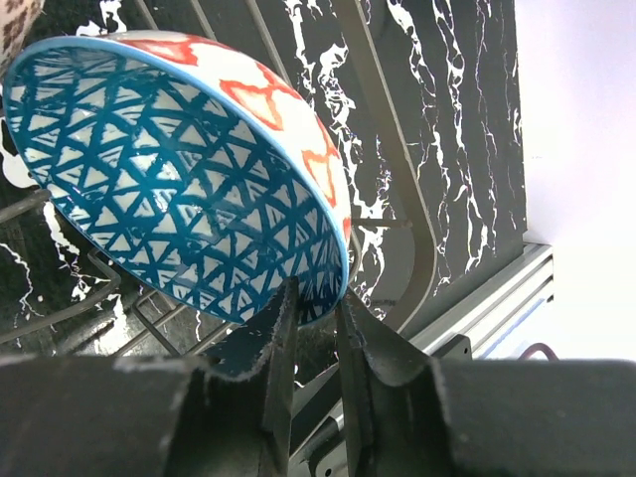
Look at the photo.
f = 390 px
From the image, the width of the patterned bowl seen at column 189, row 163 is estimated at 10.6 cm.
